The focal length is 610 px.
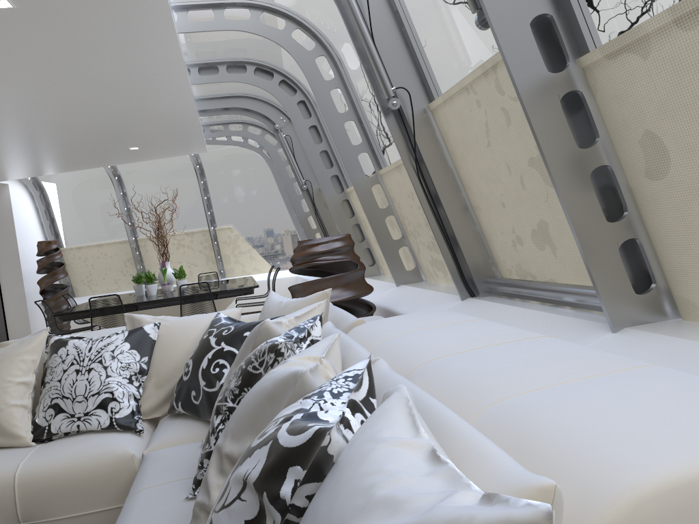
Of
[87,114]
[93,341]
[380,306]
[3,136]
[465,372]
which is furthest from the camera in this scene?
[3,136]

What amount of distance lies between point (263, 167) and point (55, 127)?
15.2 ft

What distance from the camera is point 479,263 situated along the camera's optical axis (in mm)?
3706

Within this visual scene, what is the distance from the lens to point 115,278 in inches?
470

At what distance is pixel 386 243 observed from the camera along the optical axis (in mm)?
5265

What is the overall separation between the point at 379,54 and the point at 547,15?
59.6 inches

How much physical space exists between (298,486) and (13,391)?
90.9 inches

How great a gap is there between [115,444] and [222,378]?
0.51 meters

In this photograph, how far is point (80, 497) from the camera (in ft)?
7.80

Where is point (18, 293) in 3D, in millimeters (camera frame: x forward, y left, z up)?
(10624, 5816, -557)

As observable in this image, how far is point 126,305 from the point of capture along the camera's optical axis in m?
7.27

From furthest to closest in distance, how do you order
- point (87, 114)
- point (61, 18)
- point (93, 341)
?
point (87, 114), point (61, 18), point (93, 341)

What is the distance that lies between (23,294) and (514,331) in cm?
1075

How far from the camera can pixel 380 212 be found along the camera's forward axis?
5.25 m

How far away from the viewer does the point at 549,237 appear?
2.93m

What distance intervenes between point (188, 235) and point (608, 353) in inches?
427

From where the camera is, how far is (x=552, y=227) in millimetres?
2868

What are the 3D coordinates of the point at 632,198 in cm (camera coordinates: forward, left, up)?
(227, -106, 24)

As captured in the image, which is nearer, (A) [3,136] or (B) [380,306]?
(B) [380,306]

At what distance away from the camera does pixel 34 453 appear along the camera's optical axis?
253 centimetres

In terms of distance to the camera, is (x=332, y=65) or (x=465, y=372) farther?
(x=332, y=65)

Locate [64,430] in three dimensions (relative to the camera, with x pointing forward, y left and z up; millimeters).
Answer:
(2669, 1257, -745)
